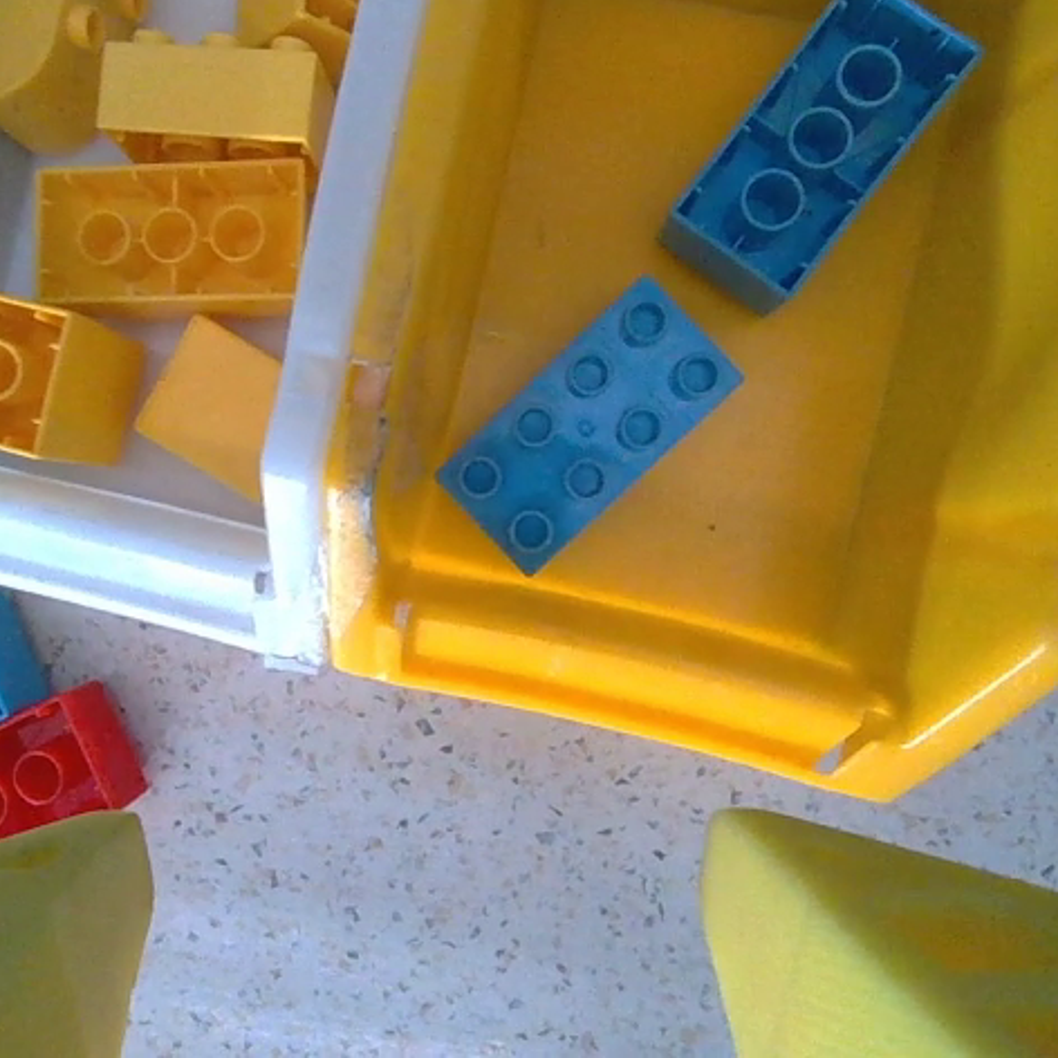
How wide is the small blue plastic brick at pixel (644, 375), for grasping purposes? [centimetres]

3.1

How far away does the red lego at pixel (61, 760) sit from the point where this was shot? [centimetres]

20.9

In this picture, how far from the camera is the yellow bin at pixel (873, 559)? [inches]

7.4

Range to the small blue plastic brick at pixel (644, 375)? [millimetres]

188

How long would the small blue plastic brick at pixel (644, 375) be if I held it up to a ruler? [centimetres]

6.3

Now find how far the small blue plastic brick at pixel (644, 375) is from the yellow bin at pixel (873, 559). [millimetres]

63

